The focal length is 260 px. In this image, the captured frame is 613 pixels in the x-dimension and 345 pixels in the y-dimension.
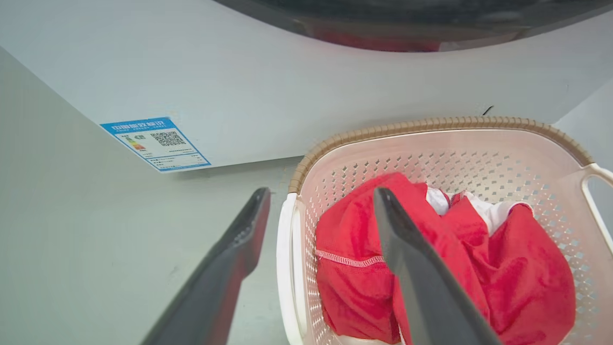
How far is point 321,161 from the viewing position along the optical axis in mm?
244

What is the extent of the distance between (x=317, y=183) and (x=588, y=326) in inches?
10.91

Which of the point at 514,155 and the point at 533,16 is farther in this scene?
the point at 514,155

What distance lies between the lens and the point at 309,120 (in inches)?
12.02

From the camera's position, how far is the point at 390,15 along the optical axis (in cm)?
16.9

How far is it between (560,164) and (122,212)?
526 millimetres

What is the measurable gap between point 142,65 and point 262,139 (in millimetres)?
144

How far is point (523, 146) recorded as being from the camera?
0.251m

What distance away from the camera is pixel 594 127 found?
1.478 feet

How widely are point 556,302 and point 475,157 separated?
0.512 feet

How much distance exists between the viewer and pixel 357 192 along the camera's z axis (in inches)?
11.17

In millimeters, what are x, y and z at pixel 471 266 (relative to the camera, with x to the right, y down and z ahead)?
(150, 86, 225)

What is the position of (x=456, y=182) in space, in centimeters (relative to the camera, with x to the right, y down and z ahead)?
(18.3, 1.2, 30.9)

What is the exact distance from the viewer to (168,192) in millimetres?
390

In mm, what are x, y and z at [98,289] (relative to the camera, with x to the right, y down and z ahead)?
(-261, 147, 328)

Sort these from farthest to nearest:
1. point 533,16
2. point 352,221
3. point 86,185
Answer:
point 86,185 → point 352,221 → point 533,16

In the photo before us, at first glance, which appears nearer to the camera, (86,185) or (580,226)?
(580,226)

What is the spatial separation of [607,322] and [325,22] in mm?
332

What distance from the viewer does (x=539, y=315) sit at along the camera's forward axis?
213mm

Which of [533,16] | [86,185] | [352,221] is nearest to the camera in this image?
[533,16]

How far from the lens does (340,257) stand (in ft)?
0.837

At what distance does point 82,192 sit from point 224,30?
0.343 m

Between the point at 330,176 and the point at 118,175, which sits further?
the point at 118,175
